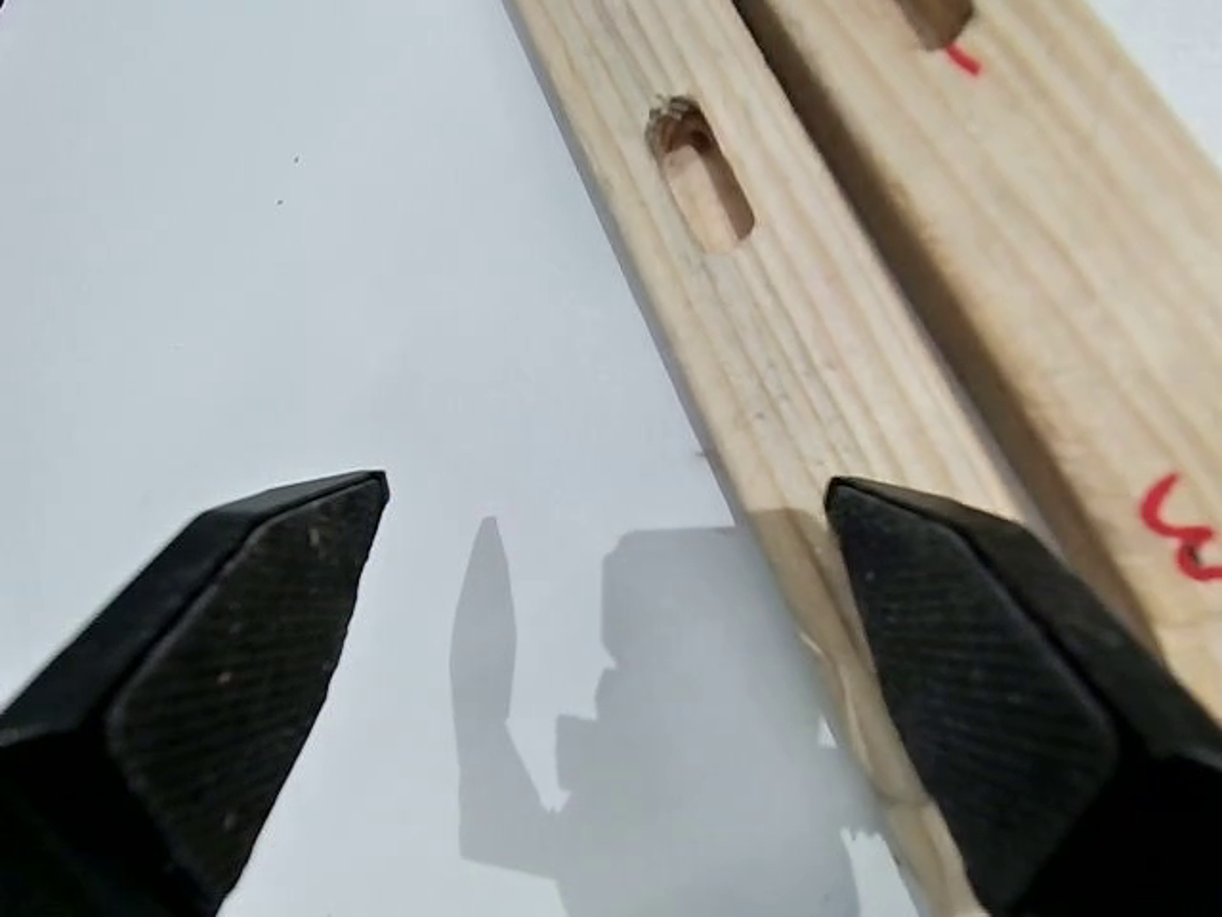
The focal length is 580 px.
Input: distance camera the mortise at column 699, row 174
Give it in inches.
Output: 4.5 in
Input: Length of the mortise at column 699, row 174 (longest side) in inches?
Output: 1.3 in
Input: Tell me how wide the mortise at column 699, row 174 is. Give it in inches.
Output: 0.5 in
